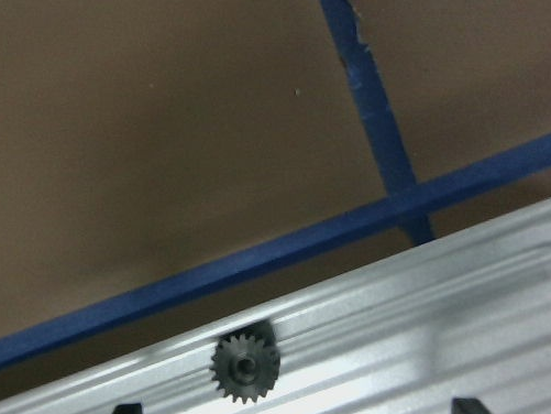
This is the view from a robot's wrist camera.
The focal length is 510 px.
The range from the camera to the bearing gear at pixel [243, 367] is 16.2 cm.
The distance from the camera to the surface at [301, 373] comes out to 16.7 cm.
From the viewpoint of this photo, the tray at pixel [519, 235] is 16.3 cm away.
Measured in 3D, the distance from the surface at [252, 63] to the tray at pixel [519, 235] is 10.0 cm.
